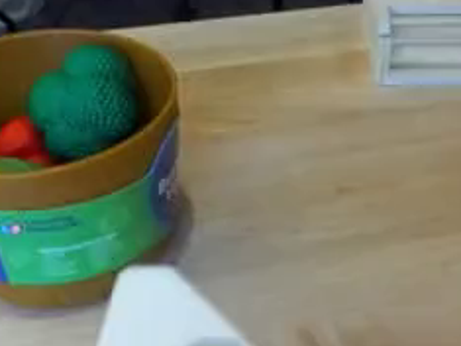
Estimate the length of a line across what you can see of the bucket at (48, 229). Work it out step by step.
Real size ~ 15.4 cm
Edge pixels: (31, 34), (31, 305)
Size in the image = 305 - 34 = 271 px
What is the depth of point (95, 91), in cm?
37.0
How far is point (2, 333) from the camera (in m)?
0.365
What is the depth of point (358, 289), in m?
0.388
